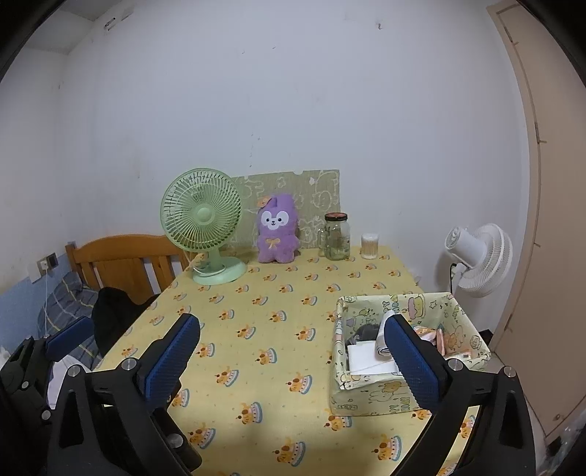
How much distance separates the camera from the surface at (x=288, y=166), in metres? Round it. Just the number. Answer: 0.74
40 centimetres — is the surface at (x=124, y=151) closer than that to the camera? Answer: no
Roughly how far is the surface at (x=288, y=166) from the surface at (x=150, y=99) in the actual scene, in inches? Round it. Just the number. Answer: 26
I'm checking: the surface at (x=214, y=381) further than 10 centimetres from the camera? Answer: yes
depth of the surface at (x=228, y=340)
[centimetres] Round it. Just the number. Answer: 40
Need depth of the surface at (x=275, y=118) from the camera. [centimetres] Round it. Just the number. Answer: 67
